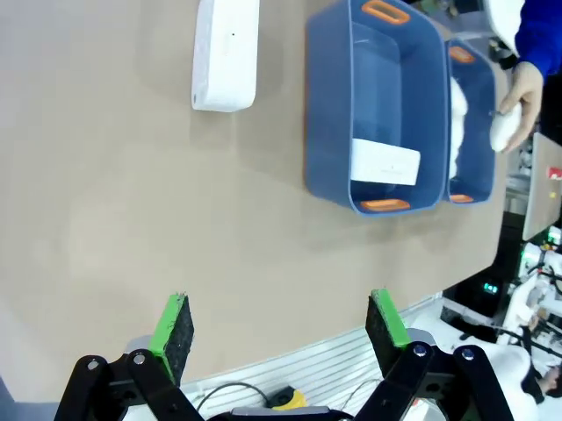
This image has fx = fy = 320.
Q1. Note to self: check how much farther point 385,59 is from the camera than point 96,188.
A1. Approximately 15.1 centimetres.

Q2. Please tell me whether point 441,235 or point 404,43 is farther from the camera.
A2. Point 441,235.

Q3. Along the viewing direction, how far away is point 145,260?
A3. Approximately 33.3 centimetres.

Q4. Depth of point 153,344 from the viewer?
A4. Approximately 10.1 centimetres.

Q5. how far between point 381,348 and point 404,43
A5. Approximately 49.1 centimetres.

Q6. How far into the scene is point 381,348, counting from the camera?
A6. Approximately 11.2 centimetres.

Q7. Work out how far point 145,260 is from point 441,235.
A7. Approximately 57.3 centimetres.

